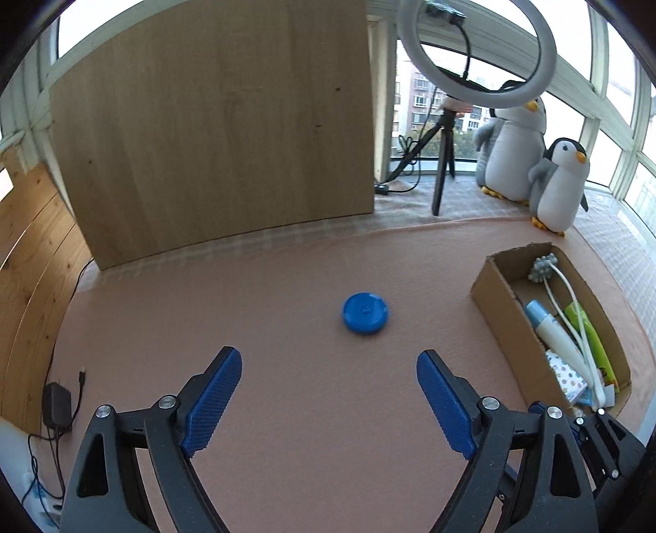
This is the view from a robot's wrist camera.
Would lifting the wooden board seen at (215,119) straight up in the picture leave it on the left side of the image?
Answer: Yes
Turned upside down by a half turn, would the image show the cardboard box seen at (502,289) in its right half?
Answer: No
